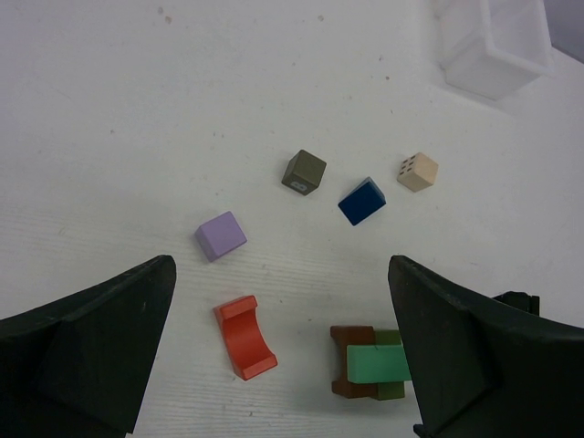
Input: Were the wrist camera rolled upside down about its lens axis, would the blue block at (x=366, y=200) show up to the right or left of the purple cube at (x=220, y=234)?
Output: left
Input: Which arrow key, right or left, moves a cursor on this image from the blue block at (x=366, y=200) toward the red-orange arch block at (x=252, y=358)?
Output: left
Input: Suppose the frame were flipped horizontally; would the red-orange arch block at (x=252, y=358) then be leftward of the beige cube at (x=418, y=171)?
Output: no
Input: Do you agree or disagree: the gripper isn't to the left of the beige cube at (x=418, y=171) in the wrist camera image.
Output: disagree
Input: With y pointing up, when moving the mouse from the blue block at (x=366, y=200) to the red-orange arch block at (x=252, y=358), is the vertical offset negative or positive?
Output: negative
